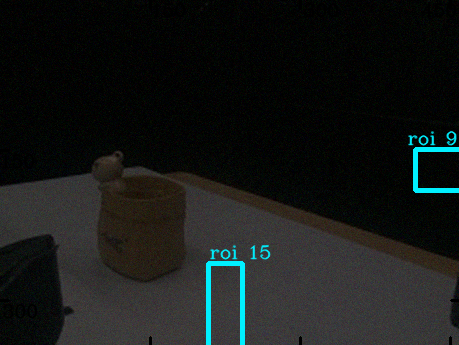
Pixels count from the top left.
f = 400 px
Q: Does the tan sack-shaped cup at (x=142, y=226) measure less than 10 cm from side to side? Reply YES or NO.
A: YES
